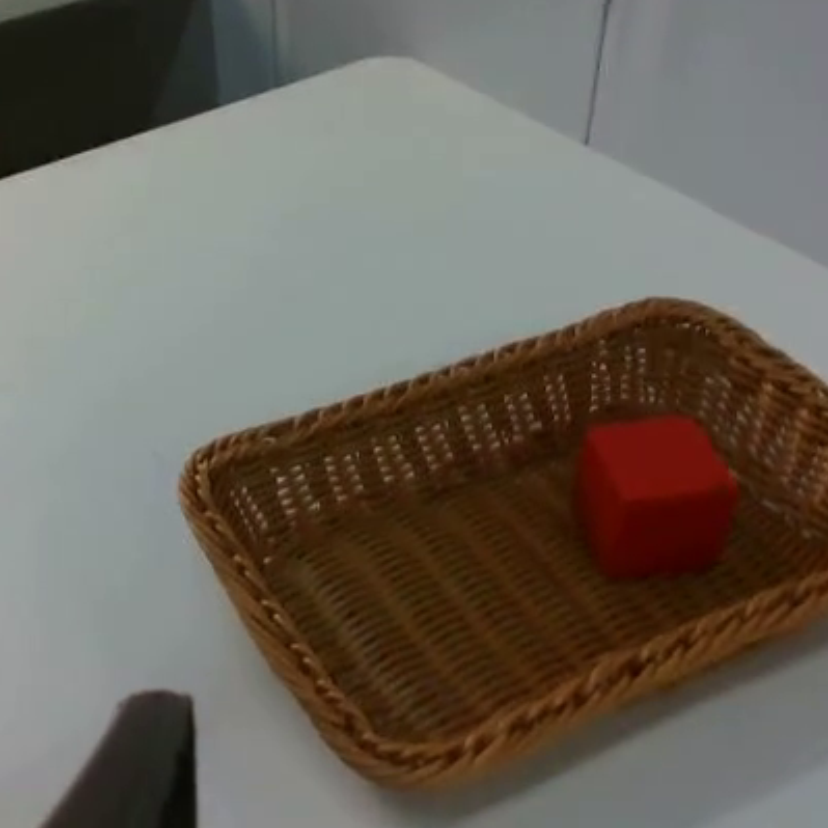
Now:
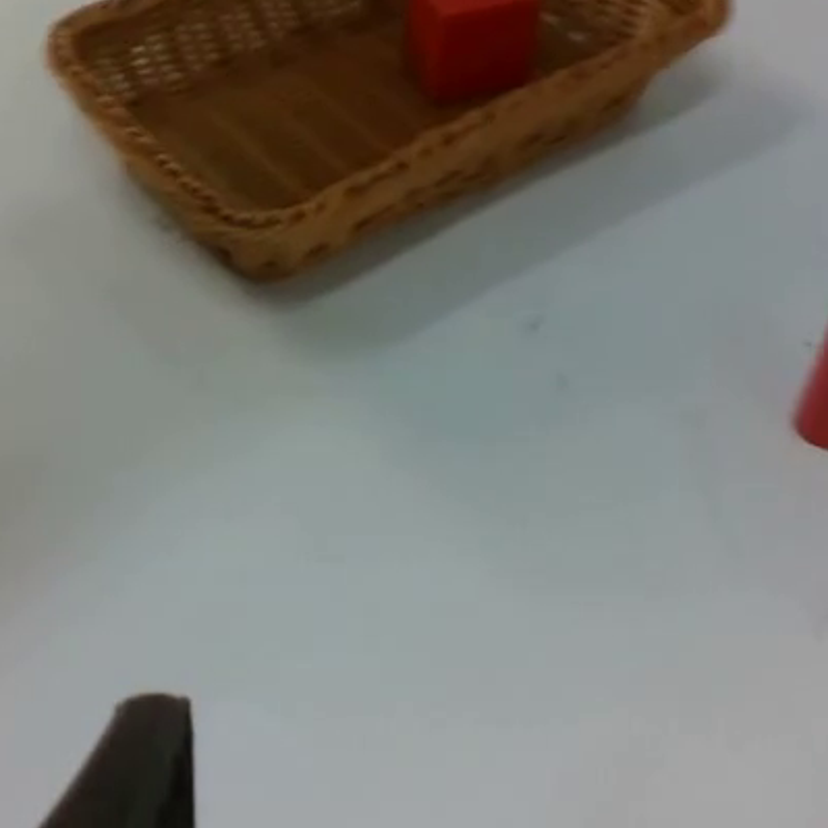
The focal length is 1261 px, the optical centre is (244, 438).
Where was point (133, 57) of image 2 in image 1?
[276, 487]
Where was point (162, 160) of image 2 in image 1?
[298, 651]
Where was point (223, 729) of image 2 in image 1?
out of view
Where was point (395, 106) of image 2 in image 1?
[561, 572]
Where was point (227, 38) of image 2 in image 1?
[378, 471]
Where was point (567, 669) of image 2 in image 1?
out of view
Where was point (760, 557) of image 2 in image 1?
out of view
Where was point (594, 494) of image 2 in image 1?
out of view
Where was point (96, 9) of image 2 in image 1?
[241, 440]
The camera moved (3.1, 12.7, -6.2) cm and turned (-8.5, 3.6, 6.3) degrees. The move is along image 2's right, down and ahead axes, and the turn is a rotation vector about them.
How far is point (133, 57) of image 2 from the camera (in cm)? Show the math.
Match in image 1: (276, 487)
Lens distortion: small
Corrected for the turn = (276, 487) rotated by (8.5, -3.6, -6.3) degrees = (192, 300)
Shift in y = 300 - 57 = 243 px
Pixels from centre = 300 - 438 = -138 px
Depth = (focal length * move down - pixels from centre * move ahead) / shift = (1261 * 12.7 - (-138) * (-6.2)) / 243 = (16014.7 - 855.6) / 243 = 15159.1 / 243 = 62.4 cm
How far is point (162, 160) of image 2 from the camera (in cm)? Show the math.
Match in image 1: (298, 651)
Lens distortion: small
Corrected for the turn = (298, 651) rotated by (8.5, -3.6, -6.3) degrees = (231, 459)
Shift in y = 459 - 160 = 299 px
Pixels from centre = 459 - 438 = 21 px
Depth = (focal length * move down - pixels from centre * move ahead) / shift = (1261 * 12.7 - 21 * (-6.2)) / 299 = (16014.7 - (-130.2)) / 299 = 16144.9 / 299 = 54.0 cm
